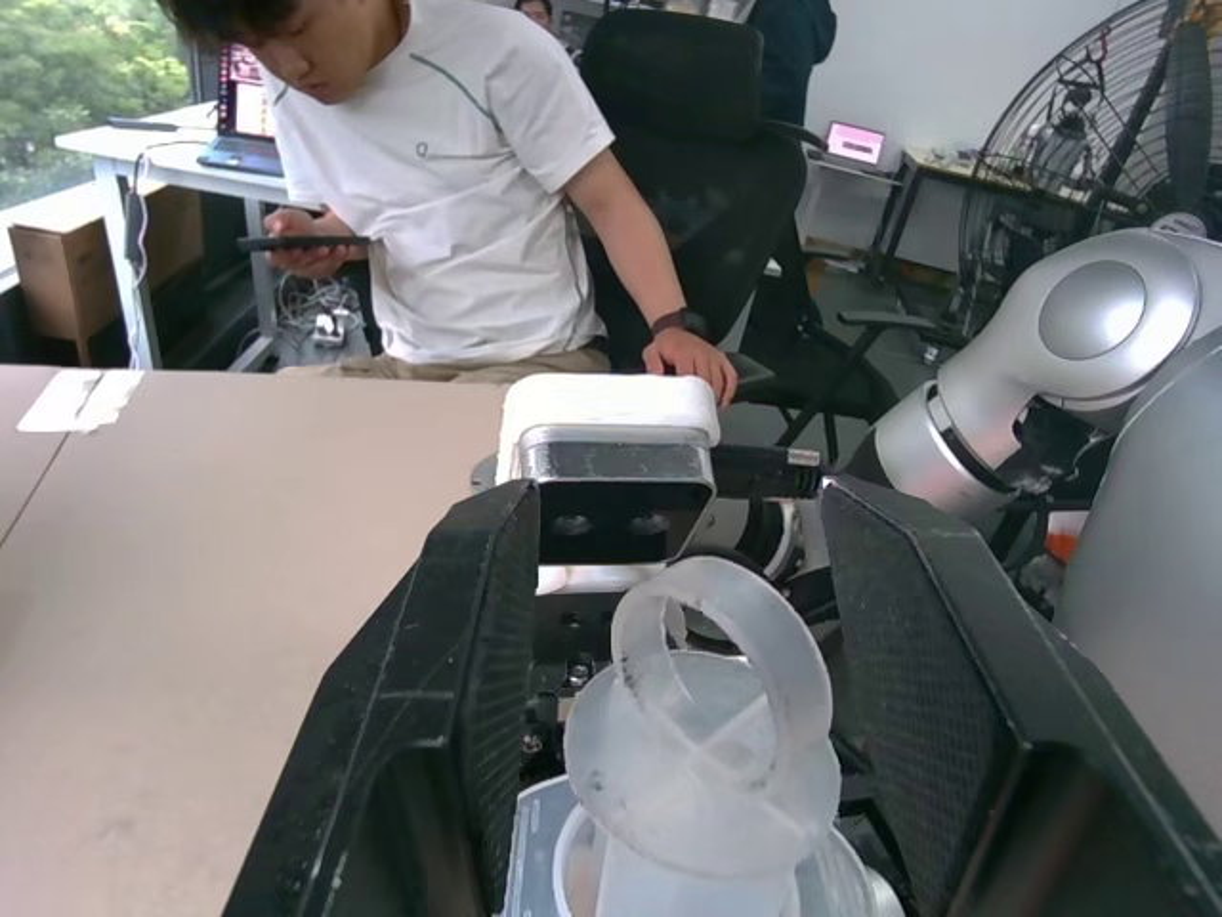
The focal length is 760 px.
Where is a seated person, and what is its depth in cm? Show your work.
Position in the image: (442, 182)
Opposite edges: (299, 275), (605, 119)
Size in pixels = √((605 − 299)² + (275 − 119)²) = 343 px
Real size ≈ 44.2 cm
Distance from the camera = focal length × real size ÷ size in pixels = 760 × 44.2 ÷ 343 = 97.9 cm
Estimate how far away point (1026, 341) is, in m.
0.289
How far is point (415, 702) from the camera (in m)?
0.061
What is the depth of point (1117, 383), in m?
0.263
